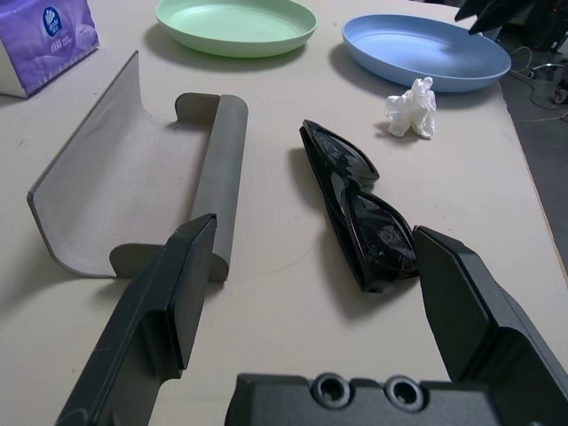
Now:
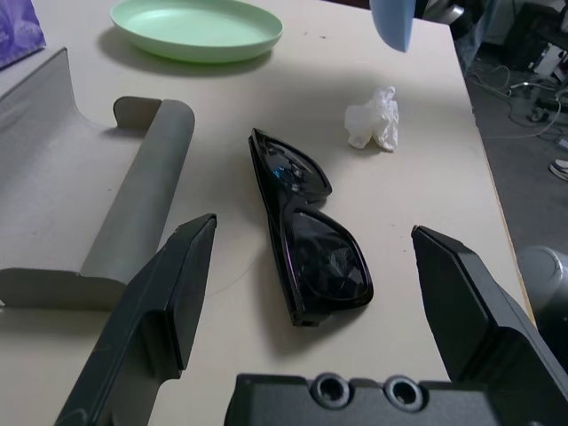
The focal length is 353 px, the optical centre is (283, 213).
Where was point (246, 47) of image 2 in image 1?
[285, 41]
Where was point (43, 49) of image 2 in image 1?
[97, 49]
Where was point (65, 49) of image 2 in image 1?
[137, 52]
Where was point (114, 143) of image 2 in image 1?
[178, 136]
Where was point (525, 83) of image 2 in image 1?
[548, 64]
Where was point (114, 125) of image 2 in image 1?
[175, 119]
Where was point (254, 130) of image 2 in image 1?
[305, 121]
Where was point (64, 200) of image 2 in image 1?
[144, 187]
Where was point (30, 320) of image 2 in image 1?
hidden
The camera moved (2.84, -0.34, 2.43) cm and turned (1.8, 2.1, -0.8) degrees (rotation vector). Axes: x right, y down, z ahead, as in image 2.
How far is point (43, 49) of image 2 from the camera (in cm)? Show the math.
In image 1: (97, 49)
Lens distortion: small
Without the rotation = (97, 49) rotated by (-1.8, -2.1, 0.8) degrees = (85, 57)
Shift in x = 85 - 43 = 42 px
Pixels from centre = 85 - 283 = -198 px
Depth = (focal length × move right - pixels from centre × move ahead) / shift = (353 × 2.84 - (-198) × 2.43) / 42 = (1002.52 - (-481.14)) / 42 = 1483.66 / 42 = 35.3 cm
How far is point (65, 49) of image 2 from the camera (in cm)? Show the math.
In image 1: (137, 52)
Lens distortion: small
Without the rotation = (137, 52) rotated by (-1.8, -2.1, 0.8) degrees = (126, 61)
Shift in x = 126 - 65 = 61 px
Pixels from centre = 126 - 283 = -157 px
Depth = (focal length × move right - pixels from centre × move ahead) / shift = (353 × 2.84 - (-157) × 2.43) / 61 = (1002.52 - (-381.51)) / 61 = 1384.03 / 61 = 22.7 cm
